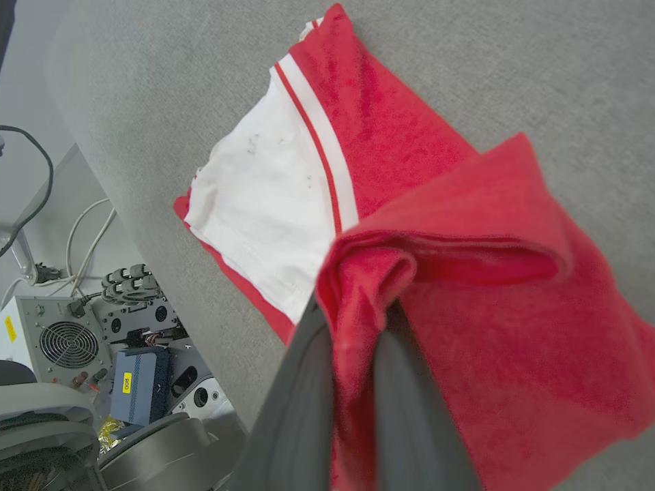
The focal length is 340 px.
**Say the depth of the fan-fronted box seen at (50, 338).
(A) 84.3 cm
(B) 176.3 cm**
(A) 84.3 cm

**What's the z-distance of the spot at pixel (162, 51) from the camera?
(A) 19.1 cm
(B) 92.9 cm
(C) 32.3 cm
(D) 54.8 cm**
(C) 32.3 cm

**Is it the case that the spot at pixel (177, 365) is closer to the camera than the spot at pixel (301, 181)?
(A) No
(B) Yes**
(A) No

